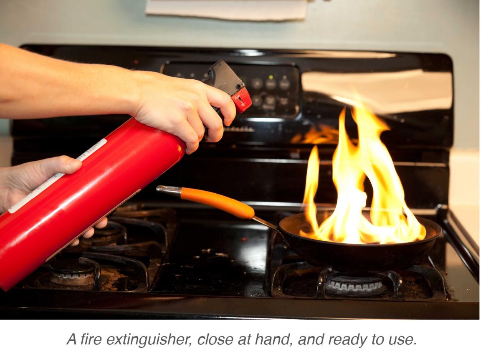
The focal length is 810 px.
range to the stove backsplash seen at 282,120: 1.4 metres.
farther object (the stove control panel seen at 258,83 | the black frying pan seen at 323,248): The stove control panel.
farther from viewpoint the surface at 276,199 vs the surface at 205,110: The surface at 276,199.
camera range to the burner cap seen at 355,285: 1.2 metres.
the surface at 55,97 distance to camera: 1.1 metres.
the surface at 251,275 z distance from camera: 1.2 metres.
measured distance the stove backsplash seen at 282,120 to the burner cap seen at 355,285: 0.4 metres.
